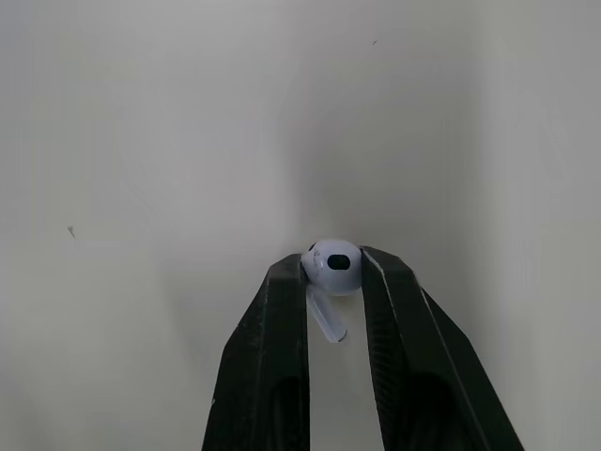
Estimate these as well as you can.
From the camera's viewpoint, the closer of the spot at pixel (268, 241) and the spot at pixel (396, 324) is the spot at pixel (396, 324).
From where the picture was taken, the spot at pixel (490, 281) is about 11.5 centimeters away.
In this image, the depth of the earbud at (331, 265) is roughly 9.3 centimeters.
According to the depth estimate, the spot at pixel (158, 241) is 11.1 centimeters from the camera.
